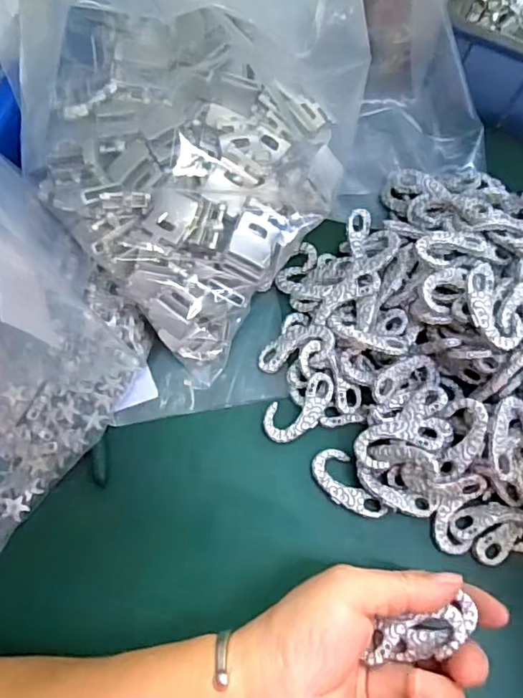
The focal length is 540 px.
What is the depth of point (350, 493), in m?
0.318
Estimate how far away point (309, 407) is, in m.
0.326
